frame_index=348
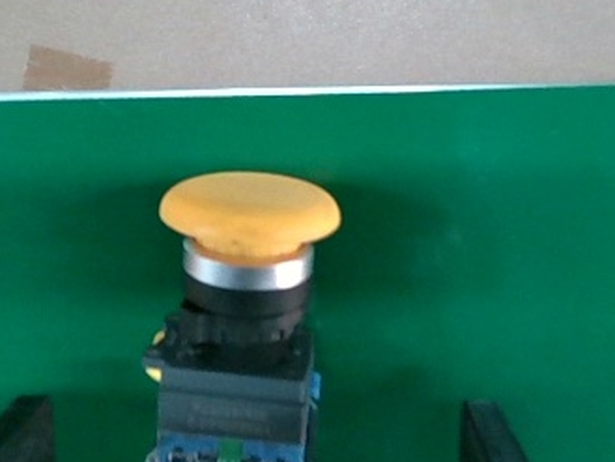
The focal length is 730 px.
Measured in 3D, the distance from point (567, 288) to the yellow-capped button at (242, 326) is 8.1 cm.
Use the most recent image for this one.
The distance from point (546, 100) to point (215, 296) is 8.9 cm.
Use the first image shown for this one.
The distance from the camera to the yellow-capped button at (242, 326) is 15.2 cm.
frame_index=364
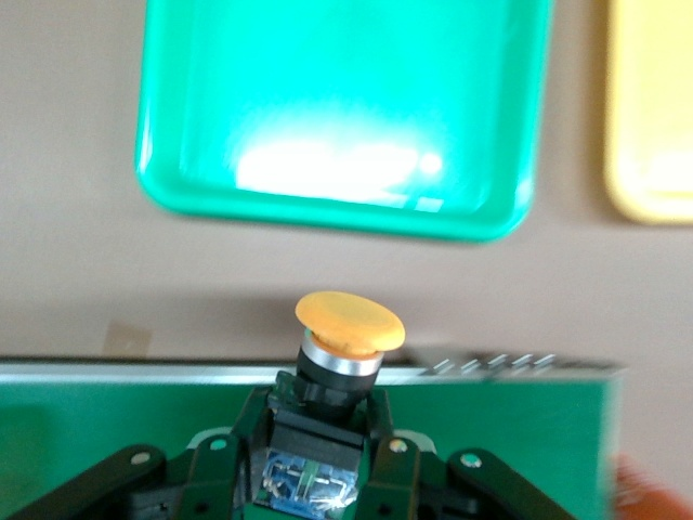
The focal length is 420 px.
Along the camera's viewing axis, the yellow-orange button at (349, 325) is 14.3 cm out.
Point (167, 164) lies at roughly 26.8 cm from the camera.
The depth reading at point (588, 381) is 23.9 cm.
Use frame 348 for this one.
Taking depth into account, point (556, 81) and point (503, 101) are 7.8 cm apart.
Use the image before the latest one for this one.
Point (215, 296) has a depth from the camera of 15.2 cm.
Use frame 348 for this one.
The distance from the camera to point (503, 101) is 16.9 cm.
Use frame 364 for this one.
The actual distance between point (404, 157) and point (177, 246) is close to 16.7 cm.
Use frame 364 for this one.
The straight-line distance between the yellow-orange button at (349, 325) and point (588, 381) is 17.4 cm.
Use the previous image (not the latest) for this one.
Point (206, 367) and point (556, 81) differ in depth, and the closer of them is point (206, 367).
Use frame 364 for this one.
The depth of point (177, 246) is 28.4 cm.
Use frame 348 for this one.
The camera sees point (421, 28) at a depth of 23.4 cm.
